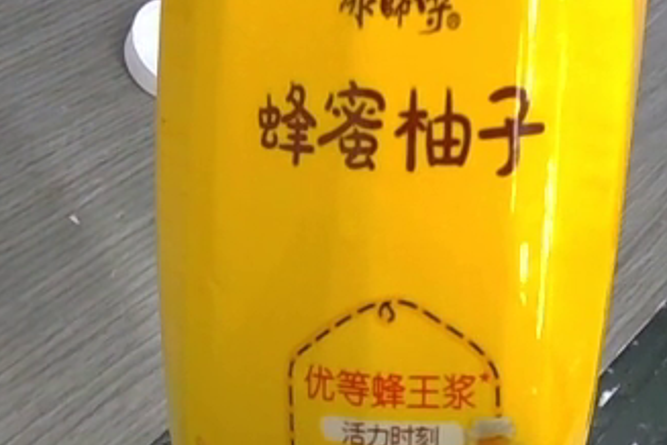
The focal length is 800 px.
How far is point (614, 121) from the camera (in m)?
0.08
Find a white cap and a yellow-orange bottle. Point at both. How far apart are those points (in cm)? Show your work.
White cap: pixel (141, 39), depth ~ 25.8 cm
Yellow-orange bottle: pixel (404, 23), depth ~ 7.6 cm
Gap across the image ~ 10.6 cm
Depth gap = 25.8 - 7.6 = 18.2 cm
Distance = sqrt(gap across the image**2 + depth gap**2) = sqrt(10.6**2 + 18.2**2) = 21.1 cm
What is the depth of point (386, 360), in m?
0.08
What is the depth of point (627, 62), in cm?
8.5
